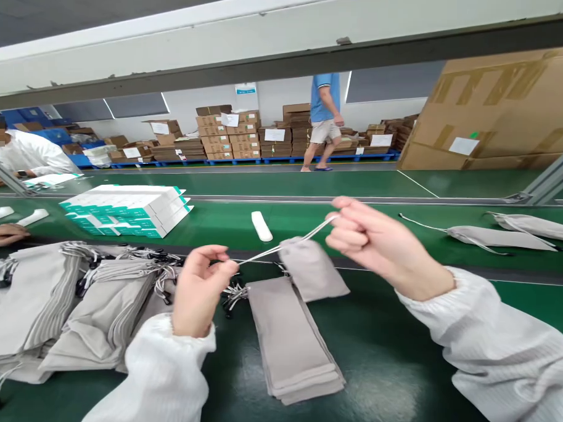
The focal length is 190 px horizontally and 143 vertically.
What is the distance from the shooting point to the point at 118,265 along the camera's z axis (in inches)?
11.61

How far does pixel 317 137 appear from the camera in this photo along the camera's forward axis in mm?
2426

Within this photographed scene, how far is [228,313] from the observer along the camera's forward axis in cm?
33.2

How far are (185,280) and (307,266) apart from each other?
161mm

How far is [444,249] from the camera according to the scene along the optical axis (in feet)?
1.883

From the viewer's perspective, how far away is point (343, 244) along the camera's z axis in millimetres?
238

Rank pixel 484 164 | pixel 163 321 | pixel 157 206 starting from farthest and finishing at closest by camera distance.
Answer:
pixel 484 164 > pixel 157 206 > pixel 163 321

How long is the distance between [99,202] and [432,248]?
95.4 cm

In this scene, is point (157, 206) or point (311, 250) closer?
point (311, 250)

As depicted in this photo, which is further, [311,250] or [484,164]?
[484,164]

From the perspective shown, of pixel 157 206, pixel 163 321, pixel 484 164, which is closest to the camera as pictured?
pixel 163 321

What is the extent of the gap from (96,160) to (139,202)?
16.010 ft

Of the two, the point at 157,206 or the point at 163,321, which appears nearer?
the point at 163,321

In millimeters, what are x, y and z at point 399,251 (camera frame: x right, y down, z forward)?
(118, 55, 217)

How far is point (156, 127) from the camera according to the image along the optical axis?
3.369m

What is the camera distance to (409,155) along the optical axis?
4.439 ft

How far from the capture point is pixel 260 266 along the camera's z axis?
428 mm

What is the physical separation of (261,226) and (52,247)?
0.439m

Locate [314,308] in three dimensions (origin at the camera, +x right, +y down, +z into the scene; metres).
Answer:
(0.056, 0.230, 0.354)

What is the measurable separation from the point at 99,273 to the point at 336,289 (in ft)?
1.263

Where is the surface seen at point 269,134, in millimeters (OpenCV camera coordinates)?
(-211, -1631, 3122)

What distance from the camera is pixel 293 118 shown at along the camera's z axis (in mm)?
3210

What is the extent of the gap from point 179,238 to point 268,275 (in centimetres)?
35.7
